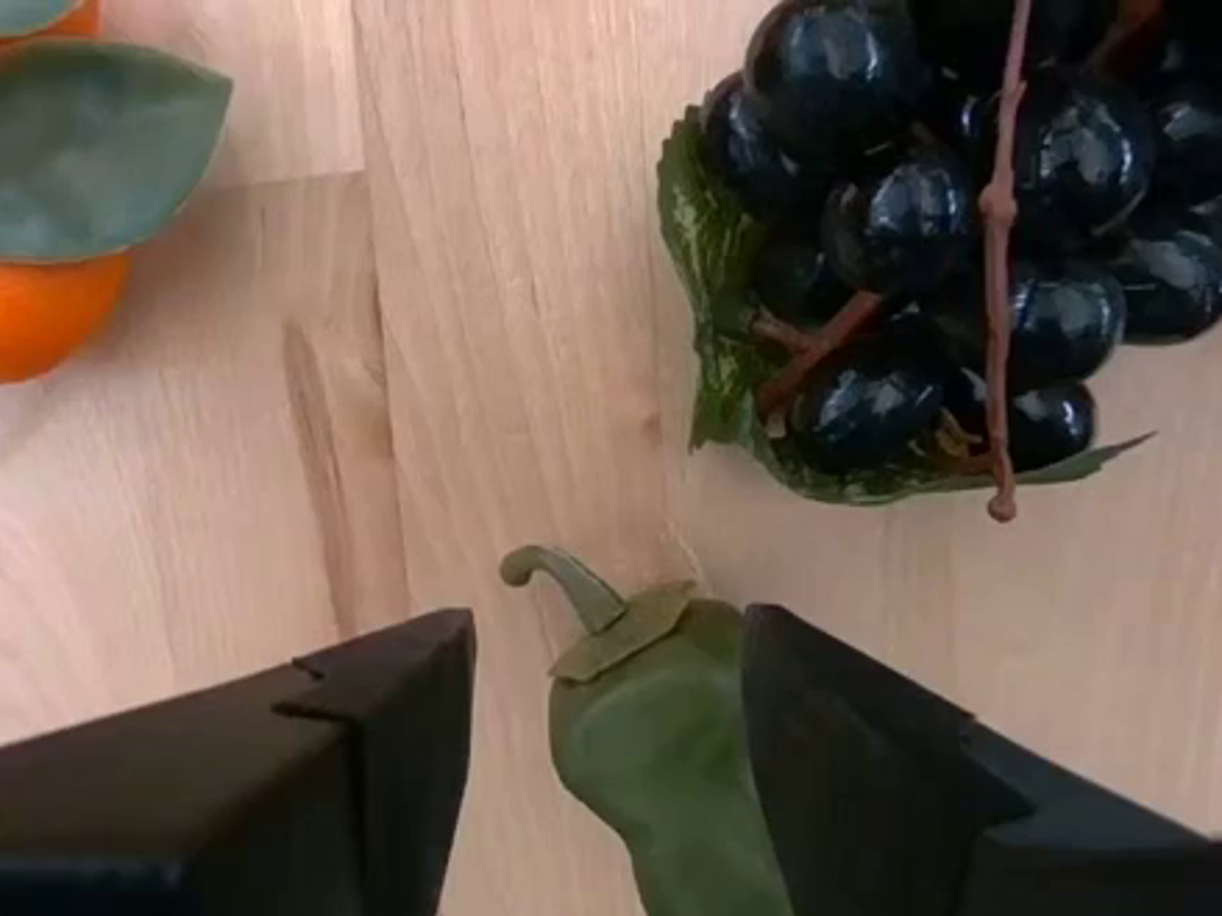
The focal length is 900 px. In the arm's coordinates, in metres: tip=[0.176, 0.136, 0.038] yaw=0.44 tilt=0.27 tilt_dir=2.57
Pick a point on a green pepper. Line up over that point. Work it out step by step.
Green pepper: at (683, 794)
Where the gripper would land: (615, 584)
Error right in the picture ≈ 0.010 m
Error up in the picture ≈ -0.027 m
Picture right, in the arm's axes = (cos(yaw), sin(yaw)) = (cos(0.44), sin(0.44)) = (0.905, 0.426)
Picture up, in the arm's axes = (-sin(yaw), cos(yaw)) = (-0.426, 0.905)
Move = error right × picture right + error up × picture up = 0.010 × (0.905, 0.426) + (-0.027) × (-0.426, 0.905) = (0.021, -0.020) m
Goal = tip + move = (0.176, 0.136) + (0.021, -0.020) = (0.197, 0.116) m
Length of the move = √(0.021² + (-0.020)²) = 0.029 m
Already lined up (within 0.02 m)? 0.029 ≥ 0.02, so no
